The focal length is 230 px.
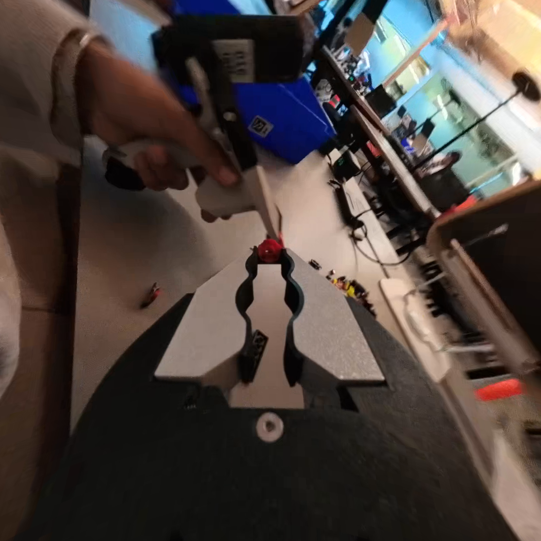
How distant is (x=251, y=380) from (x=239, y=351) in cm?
15.1

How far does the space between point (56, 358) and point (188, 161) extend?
167mm

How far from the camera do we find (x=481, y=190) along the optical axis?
435.0cm

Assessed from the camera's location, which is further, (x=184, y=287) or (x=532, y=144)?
(x=532, y=144)

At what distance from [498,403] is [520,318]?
3.917 m

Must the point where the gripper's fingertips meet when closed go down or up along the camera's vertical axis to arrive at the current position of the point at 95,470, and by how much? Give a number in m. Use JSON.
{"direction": "down", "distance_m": 0.055}

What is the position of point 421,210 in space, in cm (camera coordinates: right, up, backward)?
(105.2, 41.7, -157.9)

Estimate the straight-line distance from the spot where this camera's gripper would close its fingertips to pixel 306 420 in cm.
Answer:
11.3

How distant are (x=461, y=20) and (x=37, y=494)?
8.291 meters

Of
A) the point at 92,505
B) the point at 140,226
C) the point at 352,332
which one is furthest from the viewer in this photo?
the point at 140,226

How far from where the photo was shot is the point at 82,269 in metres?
0.165

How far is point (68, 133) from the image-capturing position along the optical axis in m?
0.177

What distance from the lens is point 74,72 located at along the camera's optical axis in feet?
0.478

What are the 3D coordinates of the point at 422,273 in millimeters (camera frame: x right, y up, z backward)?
(2423, -47, -3624)

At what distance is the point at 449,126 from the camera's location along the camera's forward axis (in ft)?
15.642

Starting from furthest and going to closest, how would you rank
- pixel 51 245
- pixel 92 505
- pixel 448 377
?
1. pixel 448 377
2. pixel 51 245
3. pixel 92 505

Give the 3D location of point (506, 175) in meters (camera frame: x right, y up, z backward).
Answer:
(4.413, 1.770, -4.250)

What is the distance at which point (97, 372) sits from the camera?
14.4 cm

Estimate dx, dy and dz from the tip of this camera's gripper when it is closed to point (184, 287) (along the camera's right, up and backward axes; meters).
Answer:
(-0.079, -0.030, -0.056)

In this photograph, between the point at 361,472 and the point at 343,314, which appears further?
the point at 343,314

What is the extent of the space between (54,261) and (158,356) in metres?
0.156

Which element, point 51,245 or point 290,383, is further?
point 290,383

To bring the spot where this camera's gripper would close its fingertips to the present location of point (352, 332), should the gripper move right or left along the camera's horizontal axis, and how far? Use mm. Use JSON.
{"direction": "right", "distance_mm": 28}

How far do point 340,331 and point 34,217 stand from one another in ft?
0.737

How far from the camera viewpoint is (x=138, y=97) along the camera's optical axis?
15.6cm

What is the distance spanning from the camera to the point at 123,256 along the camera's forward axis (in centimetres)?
18.8

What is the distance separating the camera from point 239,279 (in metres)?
0.103
